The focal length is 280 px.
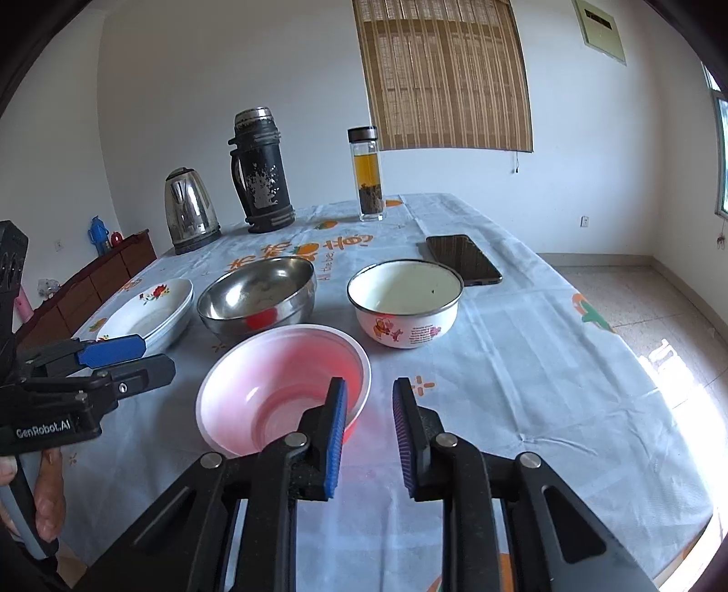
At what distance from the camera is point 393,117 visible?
61.58 inches

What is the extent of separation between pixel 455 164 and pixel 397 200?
1277 millimetres

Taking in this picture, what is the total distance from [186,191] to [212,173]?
151.3 cm

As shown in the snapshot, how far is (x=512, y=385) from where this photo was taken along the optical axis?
19.8cm

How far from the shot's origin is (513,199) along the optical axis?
1784 mm

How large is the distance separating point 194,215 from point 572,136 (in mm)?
2514

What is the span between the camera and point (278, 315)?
23.2cm

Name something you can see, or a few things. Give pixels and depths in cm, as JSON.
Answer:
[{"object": "pink bowl", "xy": [282, 387], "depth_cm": 21.2}, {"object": "table", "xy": [523, 328], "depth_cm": 25.3}]

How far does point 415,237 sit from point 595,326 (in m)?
0.345

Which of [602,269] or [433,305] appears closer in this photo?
[433,305]

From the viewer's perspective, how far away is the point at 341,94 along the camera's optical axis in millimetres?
1439

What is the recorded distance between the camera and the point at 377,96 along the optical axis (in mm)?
1483

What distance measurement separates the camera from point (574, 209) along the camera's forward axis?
1.741 metres

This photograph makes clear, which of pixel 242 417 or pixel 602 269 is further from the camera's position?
pixel 602 269

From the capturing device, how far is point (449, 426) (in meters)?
0.180

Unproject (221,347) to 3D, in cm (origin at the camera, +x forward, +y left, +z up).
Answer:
(28.6, 16.5, -3.9)

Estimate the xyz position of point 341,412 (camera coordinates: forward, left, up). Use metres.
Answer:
(0.100, 0.009, -0.037)

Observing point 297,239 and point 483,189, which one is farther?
point 483,189
